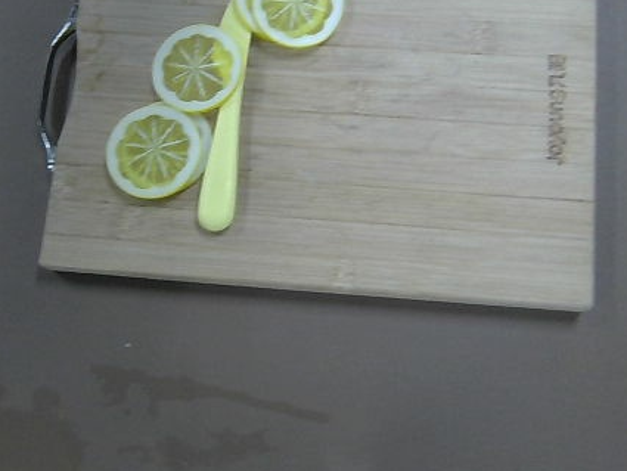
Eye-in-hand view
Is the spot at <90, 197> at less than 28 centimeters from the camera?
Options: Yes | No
No
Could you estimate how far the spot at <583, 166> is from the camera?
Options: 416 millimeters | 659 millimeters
416 millimeters
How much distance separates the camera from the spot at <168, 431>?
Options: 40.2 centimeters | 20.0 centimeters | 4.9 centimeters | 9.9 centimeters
40.2 centimeters
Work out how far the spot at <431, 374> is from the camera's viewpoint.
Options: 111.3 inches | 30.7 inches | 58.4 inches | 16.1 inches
16.1 inches
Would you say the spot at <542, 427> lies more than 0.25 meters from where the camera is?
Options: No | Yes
Yes
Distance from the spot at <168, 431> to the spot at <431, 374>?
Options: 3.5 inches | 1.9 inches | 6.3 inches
6.3 inches
